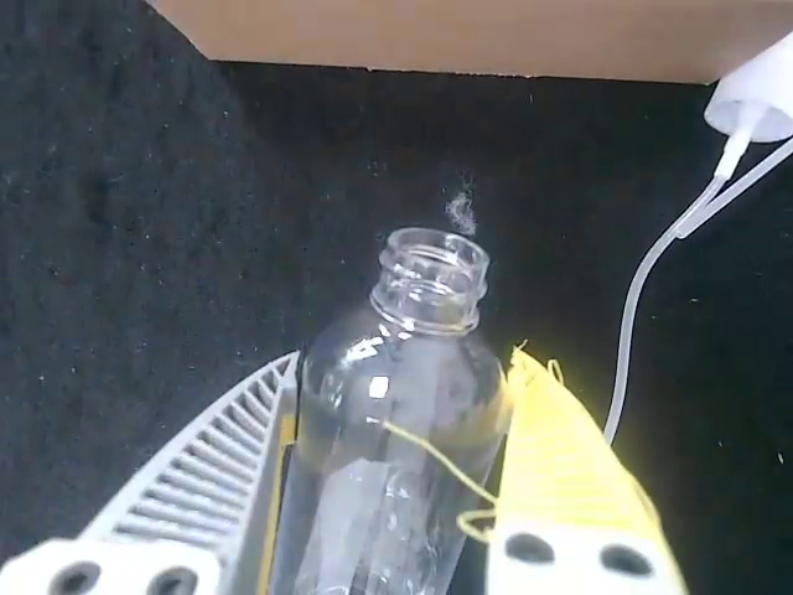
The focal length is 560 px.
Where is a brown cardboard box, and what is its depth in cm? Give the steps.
Pixel: (639, 40)
Edge pixels: (191, 40), (777, 40)
Span in the image = 777 - 191 = 586 px
Actual span ≈ 16.9 cm
Depth = focal length * actual span / span in the image = 560 * 16.9 / 586 = 16.2 cm
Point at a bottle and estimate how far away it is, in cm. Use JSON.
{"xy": [419, 337], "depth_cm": 11.5}
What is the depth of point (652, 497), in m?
0.179
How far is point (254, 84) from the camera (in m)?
0.196
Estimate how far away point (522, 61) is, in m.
0.175
